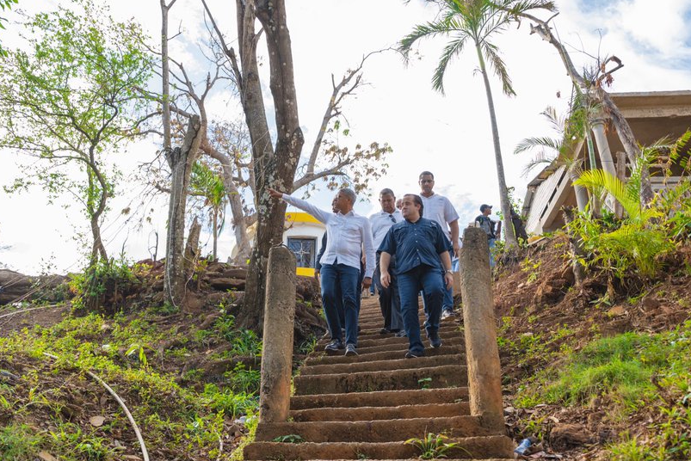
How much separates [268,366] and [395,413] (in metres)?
1.10

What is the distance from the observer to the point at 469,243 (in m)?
4.77

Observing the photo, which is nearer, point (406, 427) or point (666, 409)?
point (666, 409)

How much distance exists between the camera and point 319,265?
6563mm

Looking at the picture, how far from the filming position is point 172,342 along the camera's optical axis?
7948 mm

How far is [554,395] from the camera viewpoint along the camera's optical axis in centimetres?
499

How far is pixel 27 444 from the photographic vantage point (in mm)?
4186

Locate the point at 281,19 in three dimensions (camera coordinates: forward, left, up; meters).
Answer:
(8.06, 0.89, 2.92)

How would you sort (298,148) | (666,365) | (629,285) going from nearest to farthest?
1. (666,365)
2. (629,285)
3. (298,148)

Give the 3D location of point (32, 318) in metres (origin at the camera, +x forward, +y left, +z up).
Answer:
(10.22, 5.55, -1.56)

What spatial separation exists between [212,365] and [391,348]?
7.37ft

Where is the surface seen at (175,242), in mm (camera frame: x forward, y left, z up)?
(9645, 2820, -205)

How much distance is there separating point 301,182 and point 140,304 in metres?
8.28

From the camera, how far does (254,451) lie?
443cm

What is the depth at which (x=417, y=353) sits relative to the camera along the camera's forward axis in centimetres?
594

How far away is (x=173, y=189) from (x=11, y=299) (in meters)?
4.89

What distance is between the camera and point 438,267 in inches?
228

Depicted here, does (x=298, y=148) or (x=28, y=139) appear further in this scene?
(x=28, y=139)

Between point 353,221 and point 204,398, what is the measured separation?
2.52m

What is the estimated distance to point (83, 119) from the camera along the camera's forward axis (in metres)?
14.1

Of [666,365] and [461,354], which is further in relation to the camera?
[461,354]

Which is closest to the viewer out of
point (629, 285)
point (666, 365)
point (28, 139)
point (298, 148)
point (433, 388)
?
point (666, 365)

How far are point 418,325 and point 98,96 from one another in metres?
11.4
